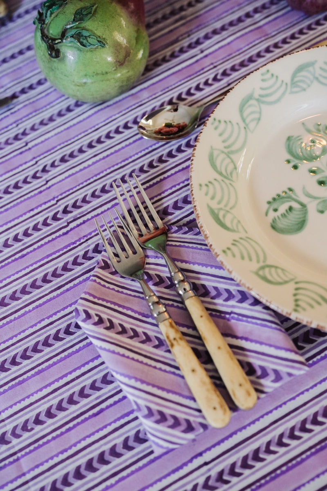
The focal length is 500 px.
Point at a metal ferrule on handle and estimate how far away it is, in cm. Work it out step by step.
Position in the image: (179, 279)
Edges: (164, 252), (189, 297)
Apparent size = sqrt((189 - 164)^2 + (297 - 252)^2) = 51 px
Real size ≈ 3.7 cm
Depth = focal length * real size / apparent size = 500 * 3.7 / 51 = 36.3 cm
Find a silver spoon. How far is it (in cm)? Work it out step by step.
Position in the image: (172, 120)
Edges: (139, 132), (227, 91)
Apparent size = sqrt((227 - 139)^2 + (132 - 91)^2) = 97 px
Real size ≈ 8.7 cm
Depth = focal length * real size / apparent size = 500 * 8.7 / 97 = 44.8 cm
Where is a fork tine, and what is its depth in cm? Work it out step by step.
Position in the image: (148, 203)
Edges: (133, 174), (161, 226)
Apparent size = sqrt((161 - 133)^2 + (226 - 174)^2) = 59 px
Real size ≈ 4.7 cm
Depth = focal length * real size / apparent size = 500 * 4.7 / 59 = 39.8 cm
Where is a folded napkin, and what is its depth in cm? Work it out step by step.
Position in the image: (151, 350)
Edges: (77, 303), (304, 370)
Apparent size = sqrt((304 - 77)^2 + (370 - 303)^2) = 237 px
Real size ≈ 16.4 cm
Depth = focal length * real size / apparent size = 500 * 16.4 / 237 = 34.6 cm
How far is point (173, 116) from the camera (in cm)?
44.7
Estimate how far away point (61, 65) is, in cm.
41.1
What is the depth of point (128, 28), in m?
0.412
